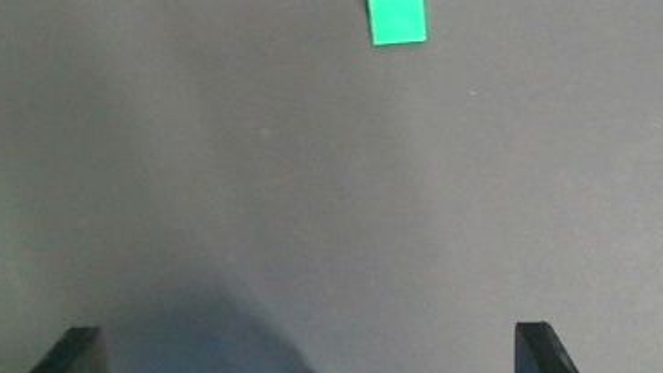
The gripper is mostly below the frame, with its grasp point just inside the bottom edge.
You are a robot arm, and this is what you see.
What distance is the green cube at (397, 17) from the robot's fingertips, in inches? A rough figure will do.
14
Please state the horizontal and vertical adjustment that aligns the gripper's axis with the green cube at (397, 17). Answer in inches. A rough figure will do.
right 1, up 4
